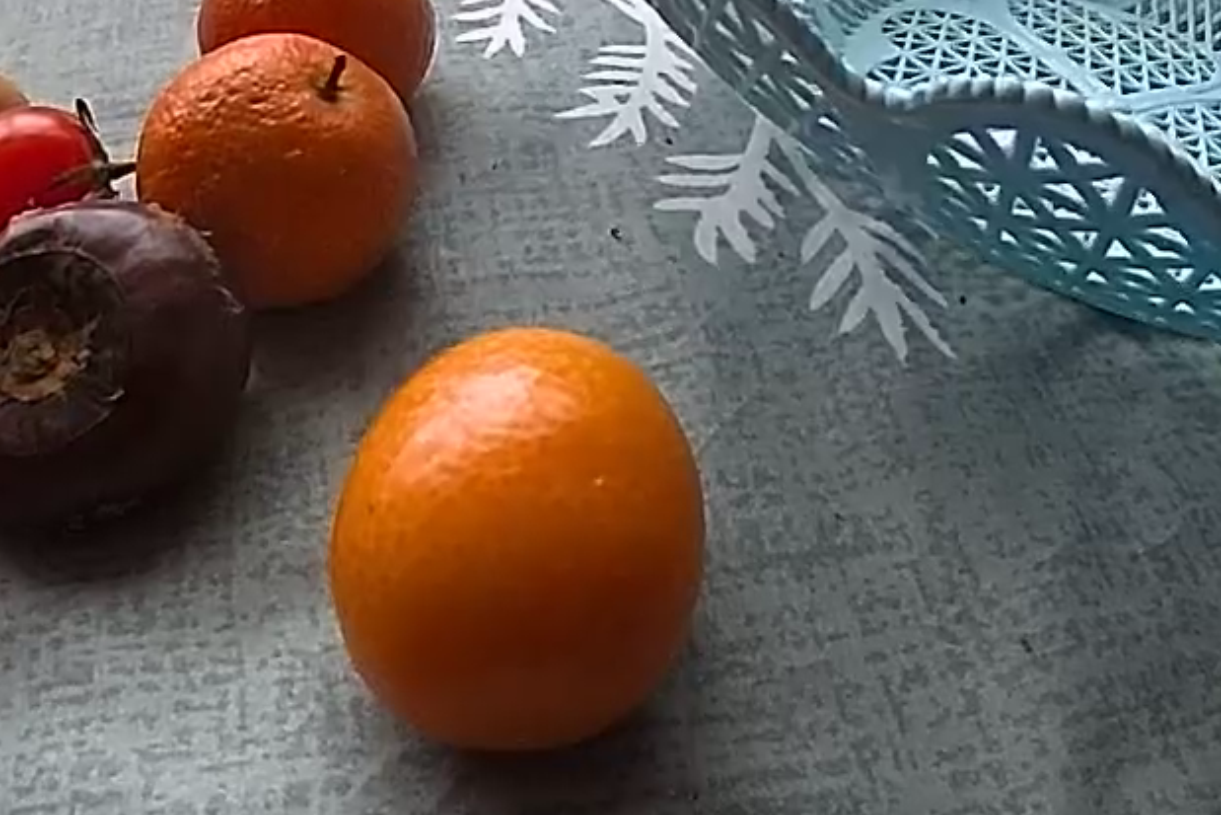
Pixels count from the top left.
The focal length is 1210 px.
**In the real world, how wide is the orange near 523,500? Reply in plain English.**
0.04 m

**what is distance of the light blue lattice basket to the camera
Reply in plain English.**
Close to 0.21 m.

